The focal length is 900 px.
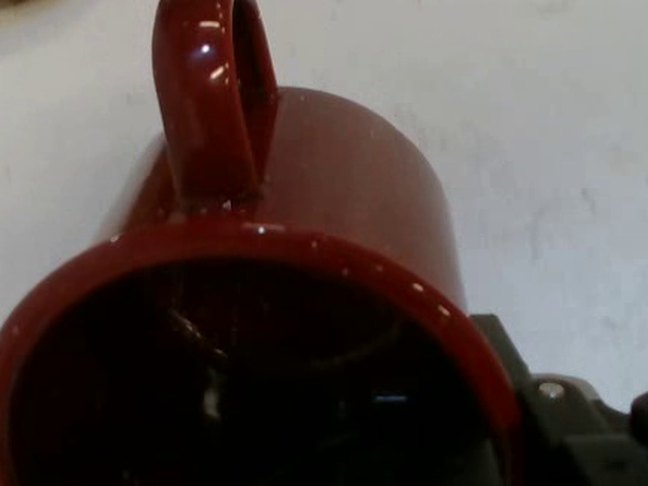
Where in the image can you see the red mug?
[328,188]

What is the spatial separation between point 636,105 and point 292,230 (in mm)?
228

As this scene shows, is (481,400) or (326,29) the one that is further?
(326,29)

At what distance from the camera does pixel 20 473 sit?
150mm

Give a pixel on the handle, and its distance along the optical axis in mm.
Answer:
[212, 78], 126 mm

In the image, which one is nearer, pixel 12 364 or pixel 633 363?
pixel 12 364

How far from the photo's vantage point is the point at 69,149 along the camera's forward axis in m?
0.352

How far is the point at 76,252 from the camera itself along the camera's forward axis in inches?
13.24

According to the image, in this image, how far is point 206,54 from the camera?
4.97 inches

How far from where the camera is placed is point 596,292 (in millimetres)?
298

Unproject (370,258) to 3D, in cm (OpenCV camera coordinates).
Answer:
(0.6, 0.2, 12.6)

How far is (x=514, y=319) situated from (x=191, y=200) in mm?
190

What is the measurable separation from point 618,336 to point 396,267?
0.614 feet

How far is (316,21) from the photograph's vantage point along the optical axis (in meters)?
0.353

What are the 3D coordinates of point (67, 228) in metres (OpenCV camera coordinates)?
(-0.097, -0.005, 0.340)

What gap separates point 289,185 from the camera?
13.8 cm

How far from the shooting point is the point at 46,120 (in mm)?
358

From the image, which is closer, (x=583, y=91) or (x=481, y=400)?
(x=481, y=400)

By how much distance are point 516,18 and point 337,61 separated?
6.8 cm
